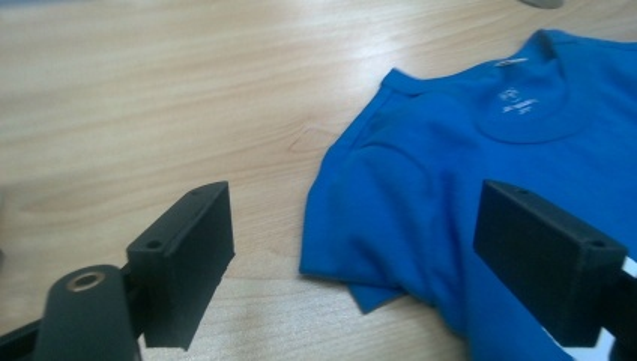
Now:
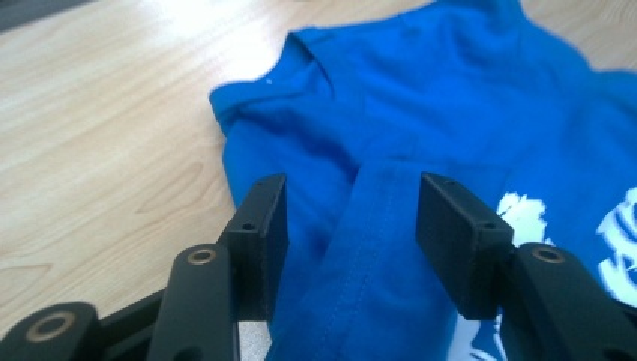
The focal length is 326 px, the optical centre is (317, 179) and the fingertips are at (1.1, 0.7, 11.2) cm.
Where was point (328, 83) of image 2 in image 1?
[563, 83]
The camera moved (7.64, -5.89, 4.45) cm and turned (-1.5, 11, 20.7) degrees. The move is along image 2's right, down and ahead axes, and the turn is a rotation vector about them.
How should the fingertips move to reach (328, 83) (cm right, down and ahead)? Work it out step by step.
In image 1: (563, 83)
Lens distortion: small
Corrected for the turn = (563, 83) rotated by (1.5, -11, -20.7) degrees = (435, 21)
Shift in x = 435 - 328 = 107 px
Pixels from centre = 435 - 317 = 118 px
Depth = (focal length * move right - pixels from centre * move ahead) / shift = (326 * 7.64 - 118 * 4.45) / 107 = (2490.64 - 525.1) / 107 = 1965.54 / 107 = 18.4 cm
Right of the camera = (x - centre x) * depth / focal length = (328 - 317) * 18.4 / 326 = 0.6 cm
Down from the camera = (y - centre y) * depth / focal length = (83 - 179) * 18.4 / 326 = -5.4 cm
From the fingertips = (right, down, depth) - fingertips = (0.6, -5.4, 18.4) - (1.1, 0.7, 11.2) = (-0.5, -6.1, 7.2) cm
Is that point where the fingertips would close? no
